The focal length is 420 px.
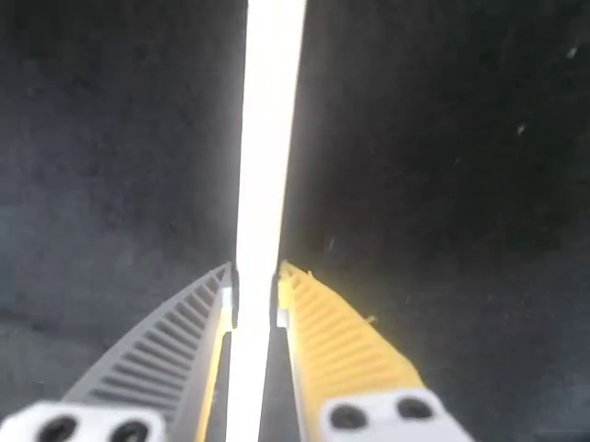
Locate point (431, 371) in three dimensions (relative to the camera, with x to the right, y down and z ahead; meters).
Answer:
(0.053, 0.056, 0.151)

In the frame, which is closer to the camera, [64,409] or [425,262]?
[64,409]

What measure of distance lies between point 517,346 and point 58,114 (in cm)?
16.0

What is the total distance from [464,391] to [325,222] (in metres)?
0.092

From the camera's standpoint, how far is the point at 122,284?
0.127m

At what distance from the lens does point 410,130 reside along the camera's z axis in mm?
108

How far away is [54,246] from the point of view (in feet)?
0.393

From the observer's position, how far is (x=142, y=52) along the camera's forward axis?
9.6cm

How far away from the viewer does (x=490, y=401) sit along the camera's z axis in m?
0.161

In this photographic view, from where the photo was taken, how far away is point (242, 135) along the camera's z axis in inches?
4.18

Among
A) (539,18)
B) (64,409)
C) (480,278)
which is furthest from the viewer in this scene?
(480,278)

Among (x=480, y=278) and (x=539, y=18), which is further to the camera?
(x=480, y=278)

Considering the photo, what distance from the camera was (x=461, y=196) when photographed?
11.8 cm

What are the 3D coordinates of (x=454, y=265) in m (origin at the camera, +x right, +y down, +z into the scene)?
(0.052, 0.015, 0.129)

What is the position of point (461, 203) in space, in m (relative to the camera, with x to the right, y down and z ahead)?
(0.050, -0.003, 0.119)

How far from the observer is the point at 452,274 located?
0.429 ft

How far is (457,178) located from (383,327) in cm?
5.6

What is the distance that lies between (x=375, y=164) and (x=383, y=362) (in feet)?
0.167

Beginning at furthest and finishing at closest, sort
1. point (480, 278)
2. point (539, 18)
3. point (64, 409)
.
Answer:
point (480, 278), point (539, 18), point (64, 409)

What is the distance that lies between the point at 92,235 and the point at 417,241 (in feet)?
0.307

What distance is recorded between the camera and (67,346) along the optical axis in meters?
0.137

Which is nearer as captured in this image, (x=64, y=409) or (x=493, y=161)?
(x=64, y=409)

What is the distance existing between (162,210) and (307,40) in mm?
58
